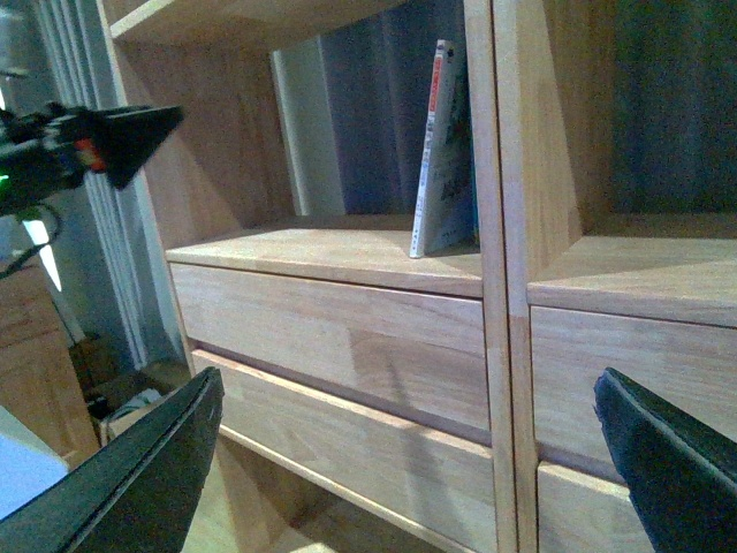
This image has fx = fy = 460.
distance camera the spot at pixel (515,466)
44.3cm

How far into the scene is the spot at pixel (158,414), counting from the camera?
8.1cm

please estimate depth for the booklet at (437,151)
44.3cm

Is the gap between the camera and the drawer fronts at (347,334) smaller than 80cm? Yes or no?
Yes

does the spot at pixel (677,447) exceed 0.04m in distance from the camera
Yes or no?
Yes

